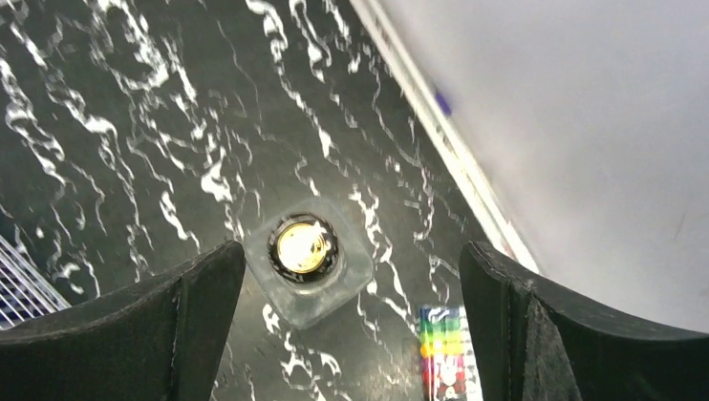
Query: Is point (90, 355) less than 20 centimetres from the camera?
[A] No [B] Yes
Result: [B] Yes
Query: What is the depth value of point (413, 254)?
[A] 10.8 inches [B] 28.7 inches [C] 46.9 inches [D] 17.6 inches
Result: [D] 17.6 inches
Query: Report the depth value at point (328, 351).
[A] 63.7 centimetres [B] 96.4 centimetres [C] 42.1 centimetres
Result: [C] 42.1 centimetres
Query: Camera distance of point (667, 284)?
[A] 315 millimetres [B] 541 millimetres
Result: [A] 315 millimetres
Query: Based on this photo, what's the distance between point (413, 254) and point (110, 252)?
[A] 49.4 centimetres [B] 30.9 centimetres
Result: [B] 30.9 centimetres
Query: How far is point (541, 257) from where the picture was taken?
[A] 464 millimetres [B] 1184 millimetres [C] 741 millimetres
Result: [A] 464 millimetres
